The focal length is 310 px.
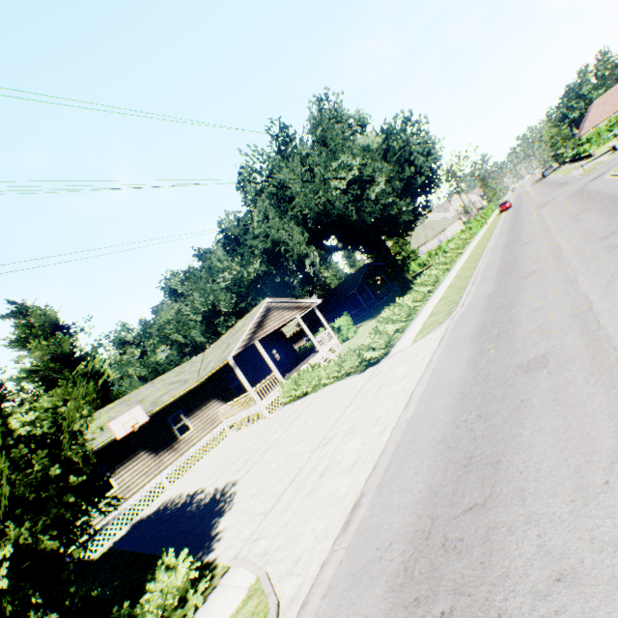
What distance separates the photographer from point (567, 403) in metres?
5.22

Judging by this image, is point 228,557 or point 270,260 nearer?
point 228,557

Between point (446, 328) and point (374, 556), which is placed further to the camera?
point (446, 328)

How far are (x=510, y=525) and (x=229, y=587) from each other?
18.2 feet

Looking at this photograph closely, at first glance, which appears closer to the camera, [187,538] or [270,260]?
[187,538]

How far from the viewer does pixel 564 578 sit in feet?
10.2

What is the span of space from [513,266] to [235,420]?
1931 cm

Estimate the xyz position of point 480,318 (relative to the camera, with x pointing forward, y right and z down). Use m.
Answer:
(11.79, 6.54, 0.35)

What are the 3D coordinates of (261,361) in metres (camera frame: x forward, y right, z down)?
(26.80, -4.15, 4.56)

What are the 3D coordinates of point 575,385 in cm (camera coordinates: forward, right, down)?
(547, 473, 136)

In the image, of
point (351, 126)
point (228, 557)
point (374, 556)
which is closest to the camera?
point (374, 556)

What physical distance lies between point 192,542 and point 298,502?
460cm

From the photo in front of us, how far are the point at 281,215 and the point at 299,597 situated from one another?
28881 millimetres

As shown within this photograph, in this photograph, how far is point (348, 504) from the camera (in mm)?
6402

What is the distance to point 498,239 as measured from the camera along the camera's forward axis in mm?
27891

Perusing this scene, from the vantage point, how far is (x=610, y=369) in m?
5.32

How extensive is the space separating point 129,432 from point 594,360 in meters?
19.7

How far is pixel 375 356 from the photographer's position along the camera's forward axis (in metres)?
15.3

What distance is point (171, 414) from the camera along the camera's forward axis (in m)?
20.2

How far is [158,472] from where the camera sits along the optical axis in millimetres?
18312

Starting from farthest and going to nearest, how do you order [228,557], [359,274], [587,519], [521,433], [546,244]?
[359,274]
[546,244]
[228,557]
[521,433]
[587,519]

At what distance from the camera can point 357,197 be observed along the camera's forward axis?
26.3 metres

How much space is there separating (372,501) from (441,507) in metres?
1.57
